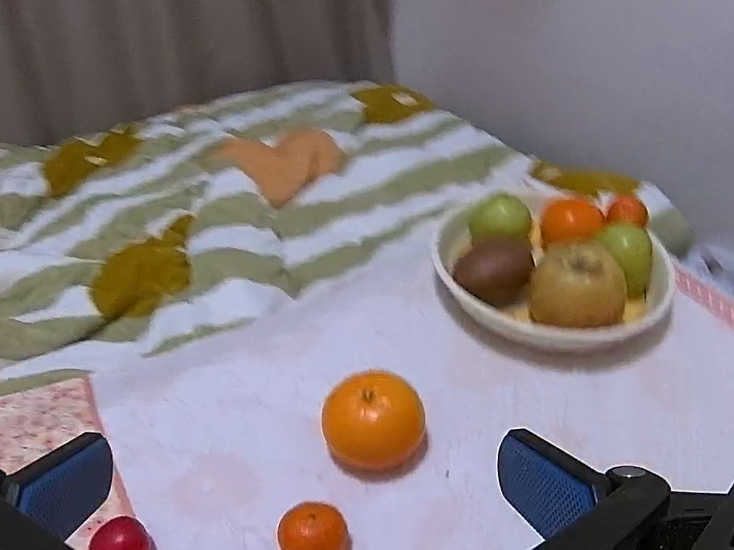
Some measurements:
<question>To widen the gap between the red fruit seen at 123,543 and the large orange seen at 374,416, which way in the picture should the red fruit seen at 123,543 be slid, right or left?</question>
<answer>left</answer>
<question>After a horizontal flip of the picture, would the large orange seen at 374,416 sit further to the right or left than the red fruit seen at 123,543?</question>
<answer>left</answer>
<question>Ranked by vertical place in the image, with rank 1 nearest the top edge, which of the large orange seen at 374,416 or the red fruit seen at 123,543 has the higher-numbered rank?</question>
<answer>the red fruit</answer>
